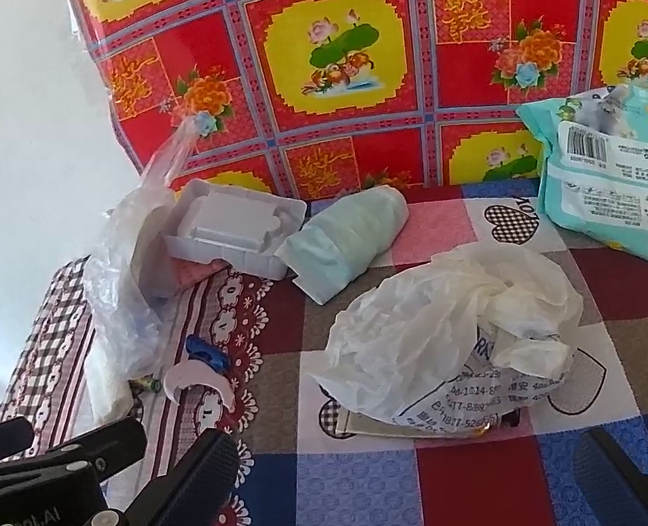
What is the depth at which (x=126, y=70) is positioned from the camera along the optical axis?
31.7 centimetres

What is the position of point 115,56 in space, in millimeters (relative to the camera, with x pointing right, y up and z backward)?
(-194, 186, -306)

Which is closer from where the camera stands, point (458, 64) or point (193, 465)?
point (193, 465)

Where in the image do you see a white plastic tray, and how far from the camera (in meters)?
(232, 227), 0.348 meters

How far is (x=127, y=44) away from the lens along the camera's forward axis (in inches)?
11.81

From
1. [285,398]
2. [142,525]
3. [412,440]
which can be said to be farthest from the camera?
[285,398]

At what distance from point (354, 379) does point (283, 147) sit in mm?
241

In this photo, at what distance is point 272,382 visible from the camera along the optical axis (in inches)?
11.15

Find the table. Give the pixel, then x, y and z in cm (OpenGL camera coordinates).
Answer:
[473, 495], at (7.9, -12.8, -19.3)

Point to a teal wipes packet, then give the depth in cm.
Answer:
[630,182], 26.9 cm

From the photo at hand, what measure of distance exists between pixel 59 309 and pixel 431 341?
431 millimetres

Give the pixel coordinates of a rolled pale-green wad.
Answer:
[348, 243]

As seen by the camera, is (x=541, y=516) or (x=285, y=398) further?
(x=285, y=398)

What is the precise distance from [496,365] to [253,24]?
0.31 m

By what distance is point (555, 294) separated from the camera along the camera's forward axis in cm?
22.0

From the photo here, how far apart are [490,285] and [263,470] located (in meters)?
0.18

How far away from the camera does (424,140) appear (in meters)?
0.38

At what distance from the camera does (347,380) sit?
9.29 inches

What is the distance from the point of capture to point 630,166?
27.1 cm

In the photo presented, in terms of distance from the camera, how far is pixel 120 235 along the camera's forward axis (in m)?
0.28

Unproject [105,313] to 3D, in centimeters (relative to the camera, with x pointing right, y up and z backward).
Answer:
(-16.2, -3.1, -27.4)

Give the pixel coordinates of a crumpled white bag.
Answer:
[453,324]
